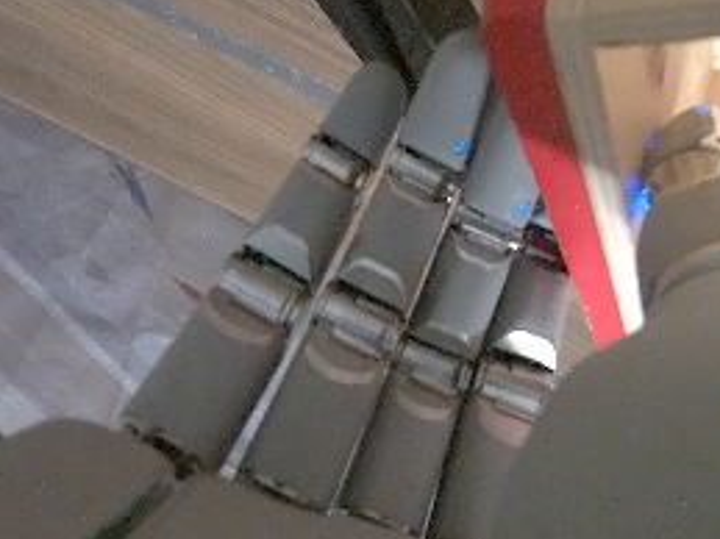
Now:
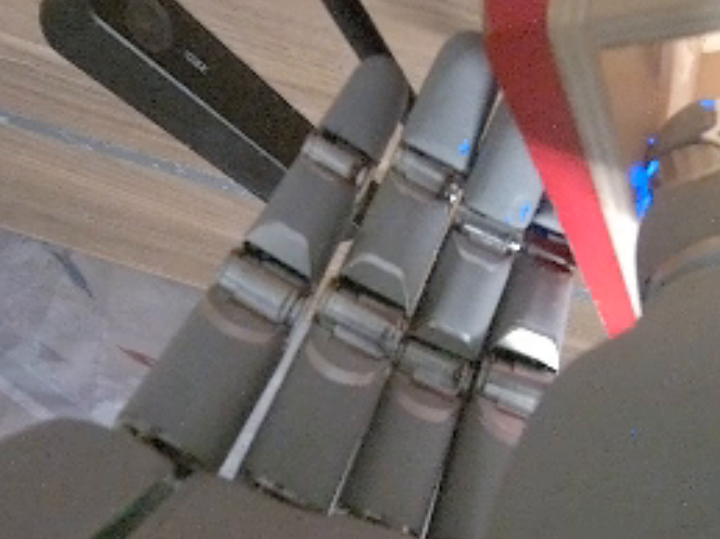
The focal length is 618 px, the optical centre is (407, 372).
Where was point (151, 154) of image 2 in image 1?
[266, 52]
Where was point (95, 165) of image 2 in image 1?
[195, 60]
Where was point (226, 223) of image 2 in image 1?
hidden
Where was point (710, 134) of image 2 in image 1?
moved
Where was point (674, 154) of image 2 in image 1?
moved
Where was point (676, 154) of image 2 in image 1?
moved
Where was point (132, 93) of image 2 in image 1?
out of view
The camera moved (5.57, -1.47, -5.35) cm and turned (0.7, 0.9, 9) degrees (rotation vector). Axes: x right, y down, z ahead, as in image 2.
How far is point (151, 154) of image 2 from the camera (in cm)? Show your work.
Same point in image 1: (266, 52)
Lens distortion: small, but non-square pixels can throw off triangulation
Depth by eye ≈ 38.5 cm
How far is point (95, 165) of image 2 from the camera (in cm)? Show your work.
Same point in image 1: (195, 60)
Lens distortion: small, but non-square pixels can throw off triangulation
Depth by eye ≈ 42.2 cm
